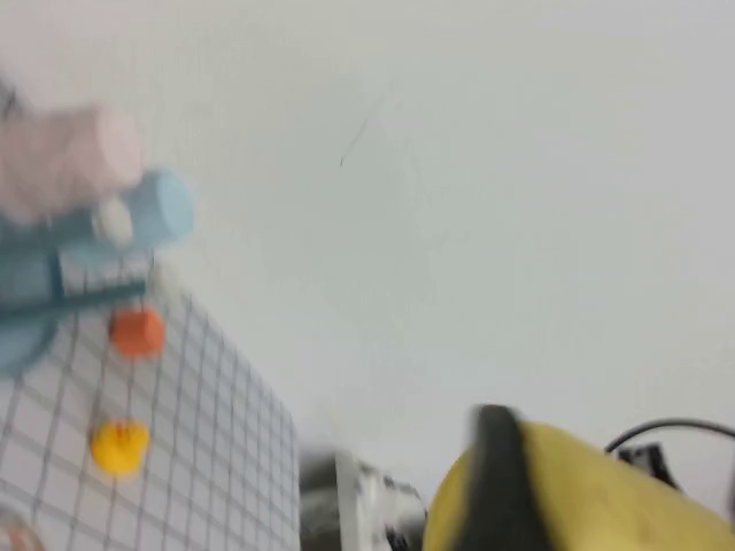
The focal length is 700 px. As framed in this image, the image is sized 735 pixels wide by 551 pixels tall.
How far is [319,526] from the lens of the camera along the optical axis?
1.320m

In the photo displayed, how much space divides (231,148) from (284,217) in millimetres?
109

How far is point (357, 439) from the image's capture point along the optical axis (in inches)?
47.61

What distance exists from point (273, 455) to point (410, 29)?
653 mm

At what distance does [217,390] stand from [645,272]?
558 millimetres

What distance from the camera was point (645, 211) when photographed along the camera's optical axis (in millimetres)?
802

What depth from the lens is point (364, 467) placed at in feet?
4.273

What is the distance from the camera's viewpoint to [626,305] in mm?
934

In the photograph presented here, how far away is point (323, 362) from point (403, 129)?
0.432 meters

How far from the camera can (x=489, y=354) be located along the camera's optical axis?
1010mm

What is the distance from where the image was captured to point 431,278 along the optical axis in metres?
0.877

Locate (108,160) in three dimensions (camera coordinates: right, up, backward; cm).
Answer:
(-17.3, 8.0, -46.7)

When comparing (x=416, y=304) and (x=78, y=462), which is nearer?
(x=78, y=462)

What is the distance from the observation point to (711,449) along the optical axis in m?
1.267

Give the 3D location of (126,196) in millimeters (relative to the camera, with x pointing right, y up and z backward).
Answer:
(-178, 61, -514)

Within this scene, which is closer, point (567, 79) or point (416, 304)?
point (567, 79)

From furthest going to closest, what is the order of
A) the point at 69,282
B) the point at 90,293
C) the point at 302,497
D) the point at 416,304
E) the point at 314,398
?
the point at 302,497
the point at 314,398
the point at 416,304
the point at 69,282
the point at 90,293

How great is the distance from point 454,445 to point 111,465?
2.433 ft

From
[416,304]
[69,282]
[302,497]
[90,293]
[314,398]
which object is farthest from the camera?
[302,497]

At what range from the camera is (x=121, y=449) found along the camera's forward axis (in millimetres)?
605

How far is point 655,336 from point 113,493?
74.0cm

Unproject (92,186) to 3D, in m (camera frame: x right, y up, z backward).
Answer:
(-0.187, 0.063, -0.474)

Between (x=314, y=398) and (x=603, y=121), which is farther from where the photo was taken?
(x=314, y=398)
